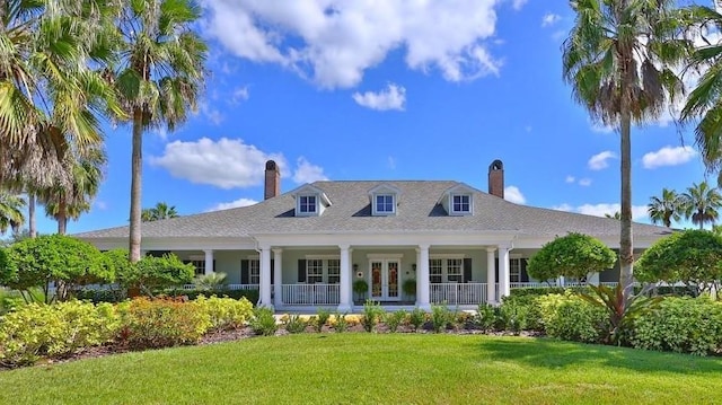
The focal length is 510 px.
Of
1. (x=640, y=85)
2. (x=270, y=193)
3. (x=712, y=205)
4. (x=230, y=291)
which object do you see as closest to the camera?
(x=640, y=85)

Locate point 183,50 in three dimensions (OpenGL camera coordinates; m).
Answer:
(-6.02, 5.16, -17.39)

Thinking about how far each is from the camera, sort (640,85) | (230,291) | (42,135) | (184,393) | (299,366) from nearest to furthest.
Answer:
(184,393) < (299,366) < (42,135) < (640,85) < (230,291)

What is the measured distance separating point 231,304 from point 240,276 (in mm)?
11210

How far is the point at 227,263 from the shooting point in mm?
24172

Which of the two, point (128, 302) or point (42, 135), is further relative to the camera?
point (128, 302)

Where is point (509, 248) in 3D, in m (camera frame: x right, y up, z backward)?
(5.84, -1.82, -20.20)

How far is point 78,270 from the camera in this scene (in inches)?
509

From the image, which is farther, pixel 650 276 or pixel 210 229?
pixel 210 229

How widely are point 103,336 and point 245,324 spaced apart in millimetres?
4044

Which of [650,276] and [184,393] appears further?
[650,276]

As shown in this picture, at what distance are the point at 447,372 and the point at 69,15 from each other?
8.89m

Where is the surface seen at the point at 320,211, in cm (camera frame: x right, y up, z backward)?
(-181, -41, -2322)

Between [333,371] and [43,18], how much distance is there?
759 centimetres

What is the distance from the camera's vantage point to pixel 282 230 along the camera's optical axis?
2072 cm

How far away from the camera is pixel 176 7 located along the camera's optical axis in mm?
17094

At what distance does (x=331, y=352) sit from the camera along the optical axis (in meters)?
8.80

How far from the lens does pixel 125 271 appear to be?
53.1 ft

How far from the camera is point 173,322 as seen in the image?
10.6 meters

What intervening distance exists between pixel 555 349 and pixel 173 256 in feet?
41.0

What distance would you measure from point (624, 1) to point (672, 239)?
6.59m

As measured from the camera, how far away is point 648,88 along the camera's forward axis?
45.9 feet

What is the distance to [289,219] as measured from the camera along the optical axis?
22625 mm
